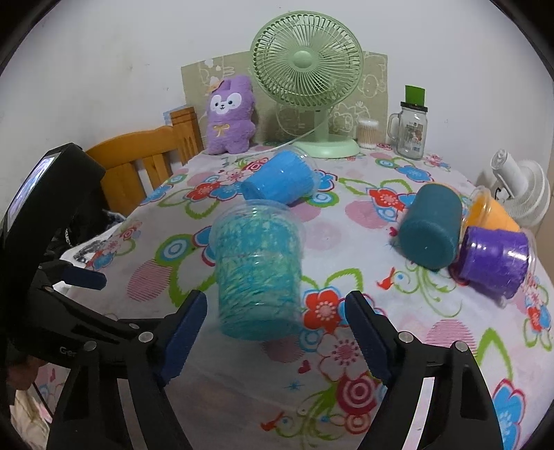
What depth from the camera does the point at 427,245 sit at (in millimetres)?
158

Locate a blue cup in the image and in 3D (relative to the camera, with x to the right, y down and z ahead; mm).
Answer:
[280, 180], at (6, -65, 239)

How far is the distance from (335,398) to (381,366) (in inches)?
2.57

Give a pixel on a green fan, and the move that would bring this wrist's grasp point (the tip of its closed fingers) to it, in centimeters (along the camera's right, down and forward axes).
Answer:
(307,76), offset (5.7, -32.3, 16.9)

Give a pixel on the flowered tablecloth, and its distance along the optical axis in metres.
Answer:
[346,346], 0.132 metres

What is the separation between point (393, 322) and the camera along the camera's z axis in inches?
5.48

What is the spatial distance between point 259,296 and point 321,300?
0.072 metres

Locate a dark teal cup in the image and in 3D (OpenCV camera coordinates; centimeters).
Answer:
(429, 228), at (13.5, -0.8, 15.1)

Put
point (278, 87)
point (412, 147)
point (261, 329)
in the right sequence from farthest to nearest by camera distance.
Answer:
point (412, 147), point (278, 87), point (261, 329)

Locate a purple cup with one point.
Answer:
(493, 261)

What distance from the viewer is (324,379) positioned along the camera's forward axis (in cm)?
11.5

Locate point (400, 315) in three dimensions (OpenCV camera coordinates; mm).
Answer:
(101, 63, 142)

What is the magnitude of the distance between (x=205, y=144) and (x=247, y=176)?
1.112ft

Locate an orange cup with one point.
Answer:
(491, 211)

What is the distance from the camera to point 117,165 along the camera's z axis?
0.620 meters

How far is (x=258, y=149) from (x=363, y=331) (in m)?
0.528

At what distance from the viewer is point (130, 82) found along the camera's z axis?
0.456 metres

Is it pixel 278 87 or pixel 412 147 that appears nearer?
pixel 278 87

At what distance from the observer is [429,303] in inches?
5.67

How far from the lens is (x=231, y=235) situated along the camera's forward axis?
138 mm

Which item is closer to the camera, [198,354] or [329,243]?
[198,354]

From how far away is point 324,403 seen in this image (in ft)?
0.333

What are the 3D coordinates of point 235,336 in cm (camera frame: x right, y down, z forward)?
(-2.5, 6.1, 11.9)
